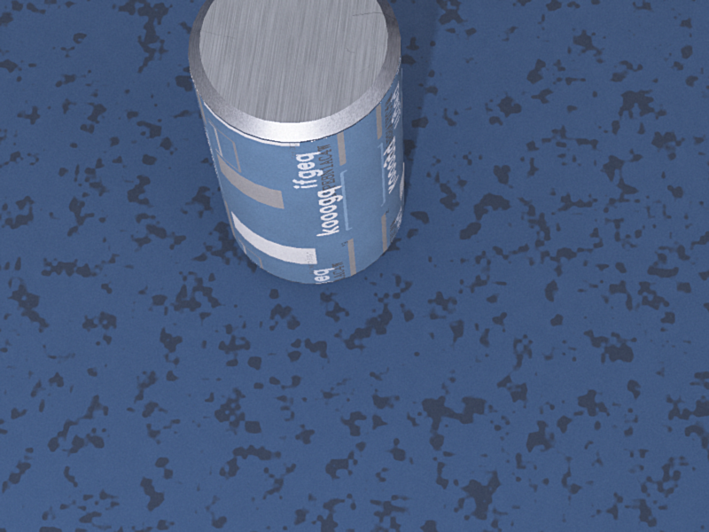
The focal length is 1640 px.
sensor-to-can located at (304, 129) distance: 0.49 metres.
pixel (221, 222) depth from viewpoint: 0.61 metres.
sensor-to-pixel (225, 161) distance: 0.53 metres.
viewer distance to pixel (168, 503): 0.57 metres.
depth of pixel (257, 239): 0.58 metres.
